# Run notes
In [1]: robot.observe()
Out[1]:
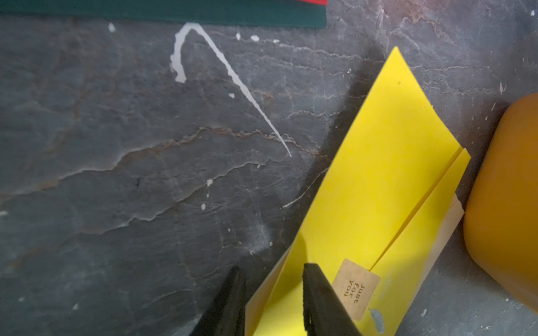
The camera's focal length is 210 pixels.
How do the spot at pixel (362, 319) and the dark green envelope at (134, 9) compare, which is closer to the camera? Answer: dark green envelope at (134, 9)
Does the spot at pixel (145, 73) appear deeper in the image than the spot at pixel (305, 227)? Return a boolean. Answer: False
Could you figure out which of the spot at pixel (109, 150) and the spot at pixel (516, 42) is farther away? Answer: spot at pixel (516, 42)
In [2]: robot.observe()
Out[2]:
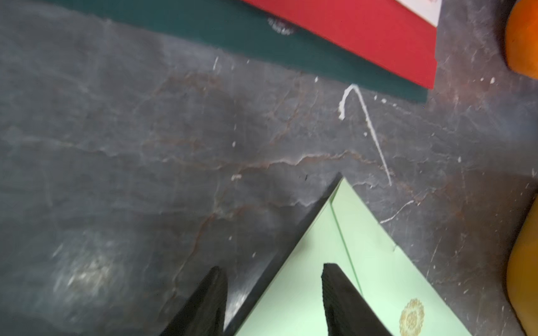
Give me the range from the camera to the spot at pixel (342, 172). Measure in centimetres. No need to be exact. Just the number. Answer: 12
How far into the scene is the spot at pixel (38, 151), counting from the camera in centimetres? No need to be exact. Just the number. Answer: 7
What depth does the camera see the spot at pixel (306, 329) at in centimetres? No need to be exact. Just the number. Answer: 12
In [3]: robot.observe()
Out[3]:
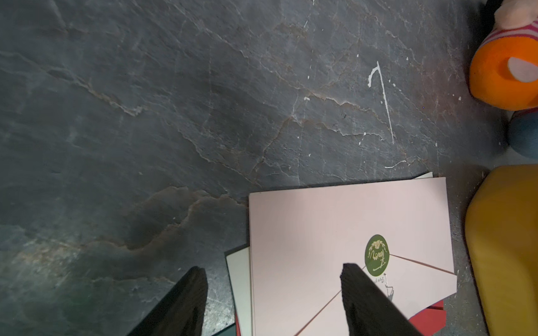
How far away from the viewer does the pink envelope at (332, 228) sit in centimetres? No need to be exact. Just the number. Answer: 16
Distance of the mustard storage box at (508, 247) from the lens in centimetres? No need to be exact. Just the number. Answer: 21
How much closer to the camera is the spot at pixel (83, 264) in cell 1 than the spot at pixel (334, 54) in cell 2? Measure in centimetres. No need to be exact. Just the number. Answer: 4
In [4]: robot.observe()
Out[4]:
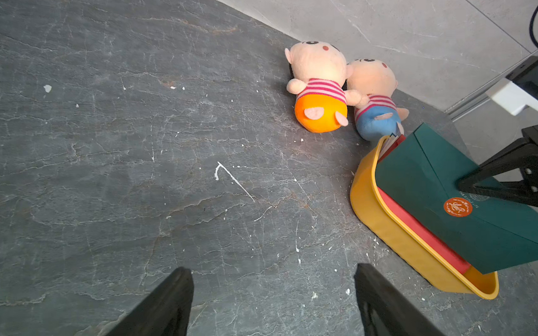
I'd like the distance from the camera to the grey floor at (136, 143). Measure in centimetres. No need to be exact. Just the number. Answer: 25
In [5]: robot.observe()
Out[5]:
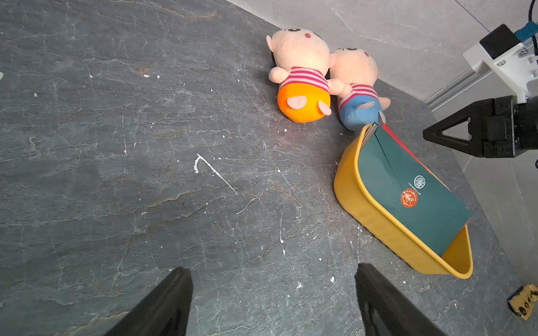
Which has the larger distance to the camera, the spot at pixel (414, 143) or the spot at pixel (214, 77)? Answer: spot at pixel (414, 143)
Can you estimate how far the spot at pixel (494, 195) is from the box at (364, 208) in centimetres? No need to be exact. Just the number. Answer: 59
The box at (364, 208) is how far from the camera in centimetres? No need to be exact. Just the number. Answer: 30
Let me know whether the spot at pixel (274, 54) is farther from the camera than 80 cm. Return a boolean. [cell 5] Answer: False
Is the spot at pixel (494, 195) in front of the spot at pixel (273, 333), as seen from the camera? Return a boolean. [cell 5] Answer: False
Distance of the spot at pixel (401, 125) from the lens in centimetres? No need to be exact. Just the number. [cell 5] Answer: 57
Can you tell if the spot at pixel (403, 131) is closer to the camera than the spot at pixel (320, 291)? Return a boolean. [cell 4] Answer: False
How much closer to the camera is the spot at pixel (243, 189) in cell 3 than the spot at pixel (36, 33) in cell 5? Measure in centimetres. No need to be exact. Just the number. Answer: 12
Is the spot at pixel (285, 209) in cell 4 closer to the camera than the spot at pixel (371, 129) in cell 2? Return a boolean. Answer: False
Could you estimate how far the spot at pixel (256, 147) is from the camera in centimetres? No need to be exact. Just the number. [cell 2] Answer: 10
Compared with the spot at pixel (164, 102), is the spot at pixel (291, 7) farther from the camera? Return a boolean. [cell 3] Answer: True
